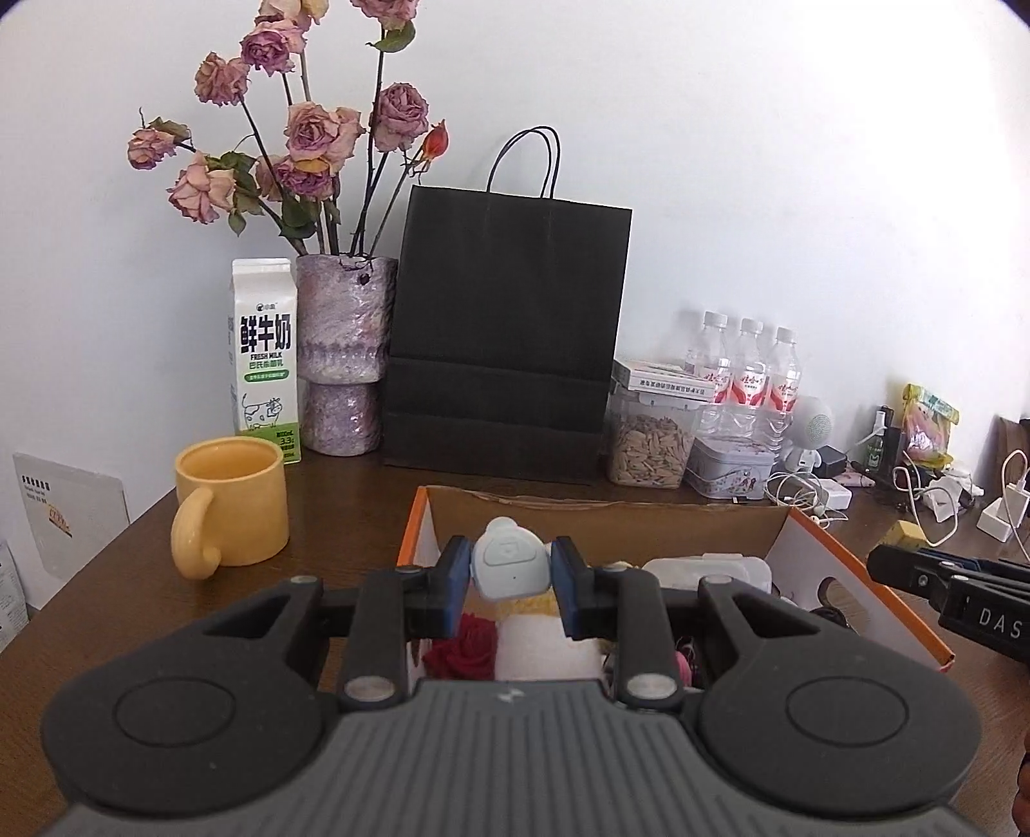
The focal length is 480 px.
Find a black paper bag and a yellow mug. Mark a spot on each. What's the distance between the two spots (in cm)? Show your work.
Black paper bag: pixel (509, 334), depth ≈ 52.9 cm
Yellow mug: pixel (230, 502), depth ≈ 30.7 cm
Difference across the image ≈ 25.8 cm
Depth difference = 52.9 − 30.7 = 22.2 cm
Total distance = √(difference across the image² + depth difference²) = √(25.8² + 22.2²) = 34.0 cm
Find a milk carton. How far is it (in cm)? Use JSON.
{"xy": [262, 359], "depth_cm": 46.7}
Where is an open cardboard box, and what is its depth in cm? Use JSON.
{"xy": [606, 520], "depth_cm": 37.0}
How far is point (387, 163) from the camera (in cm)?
54.9
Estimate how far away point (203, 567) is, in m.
0.278
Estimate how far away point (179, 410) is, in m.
0.645
